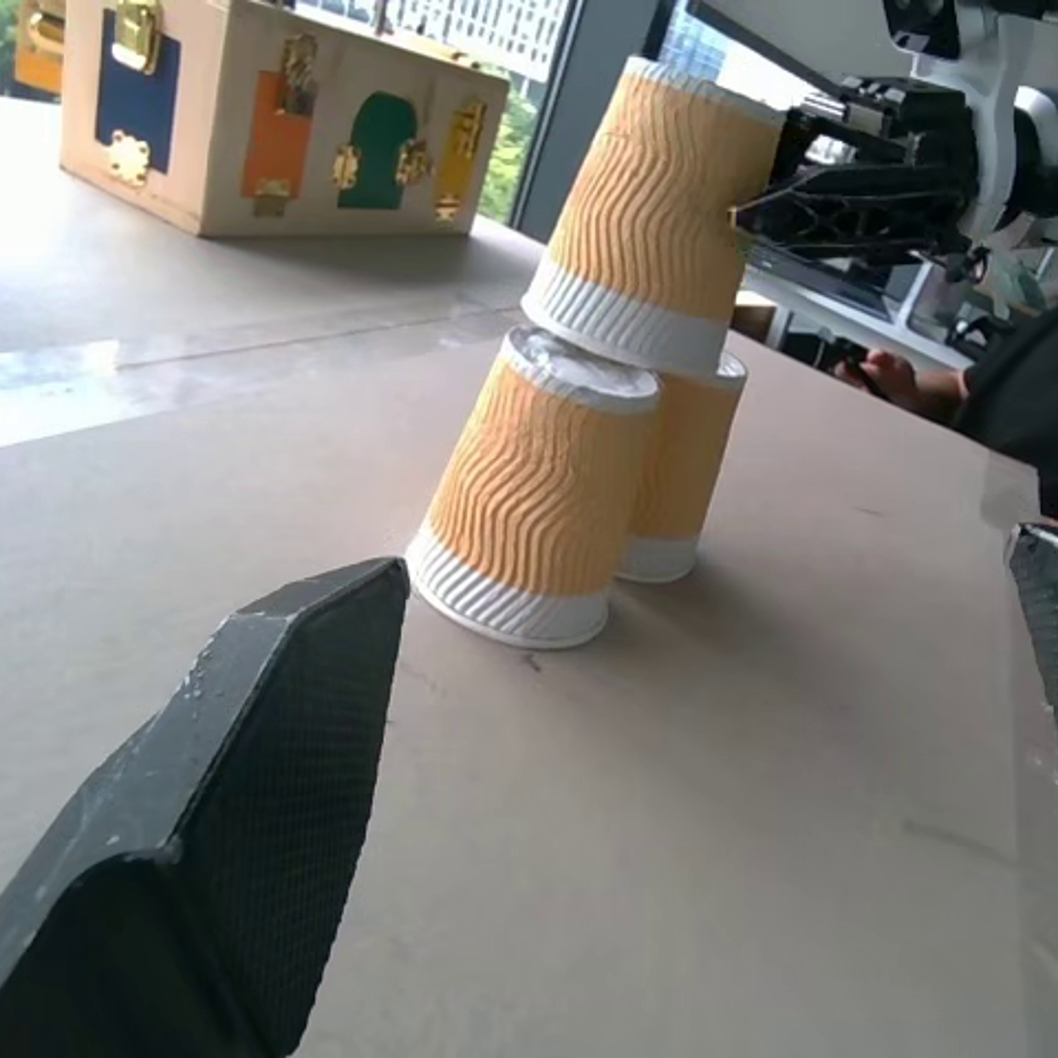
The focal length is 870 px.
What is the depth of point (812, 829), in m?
0.257
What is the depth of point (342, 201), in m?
0.612
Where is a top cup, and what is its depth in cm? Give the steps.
Position in the image: (638, 281)
Endpoints: (611, 357), (723, 91)
Size in the image = sqrt((723 - 611)**2 + (357 - 91)**2) = 289 px
Actual size ~ 9.0 cm
Depth = focal length * actual size / size in the image = 870 * 9.0 / 289 = 27.1 cm
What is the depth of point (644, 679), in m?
0.295
